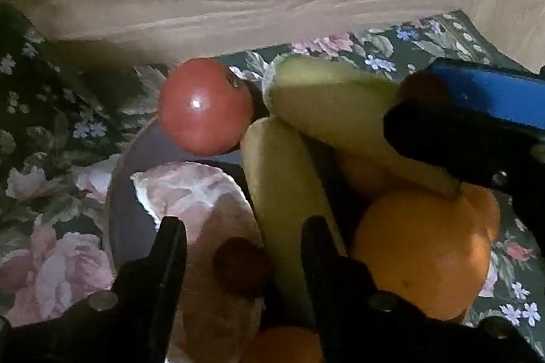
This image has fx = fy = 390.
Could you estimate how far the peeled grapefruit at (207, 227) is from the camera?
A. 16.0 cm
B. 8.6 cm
A. 16.0 cm
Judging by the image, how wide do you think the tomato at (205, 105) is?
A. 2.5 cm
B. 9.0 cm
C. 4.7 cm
C. 4.7 cm
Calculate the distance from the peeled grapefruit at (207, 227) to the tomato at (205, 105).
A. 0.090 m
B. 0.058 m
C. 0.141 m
B. 0.058 m
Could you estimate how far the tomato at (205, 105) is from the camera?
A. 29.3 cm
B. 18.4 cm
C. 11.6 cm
B. 18.4 cm
